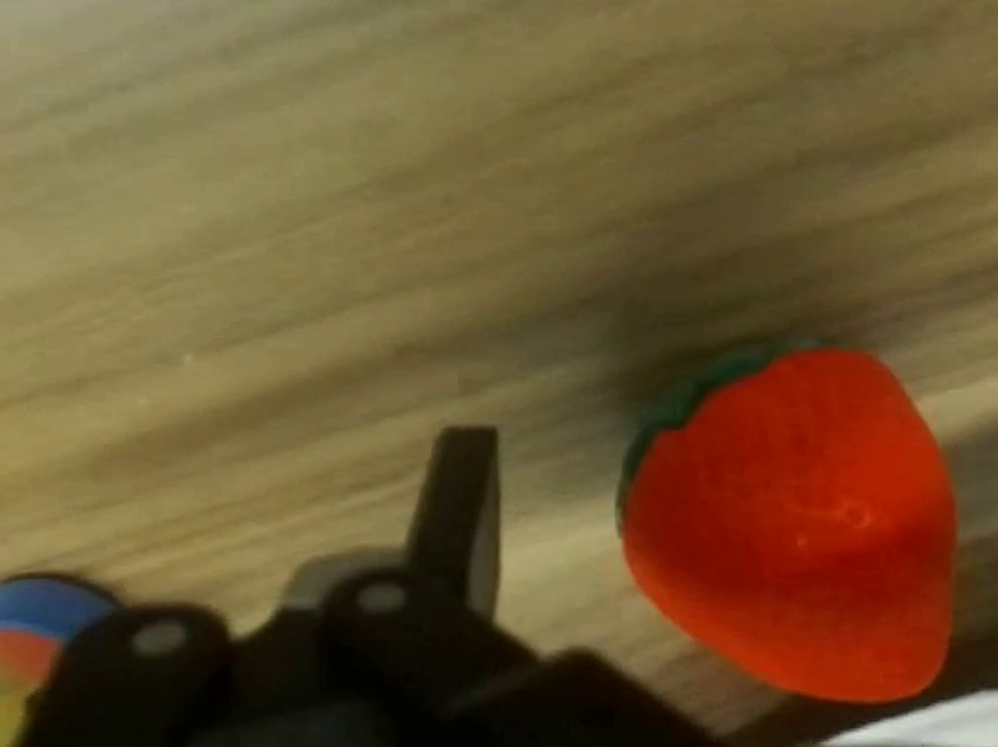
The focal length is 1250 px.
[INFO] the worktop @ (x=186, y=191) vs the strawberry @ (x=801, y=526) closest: the strawberry
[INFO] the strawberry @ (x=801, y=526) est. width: 0.044m
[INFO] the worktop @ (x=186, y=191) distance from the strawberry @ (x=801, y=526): 0.097m
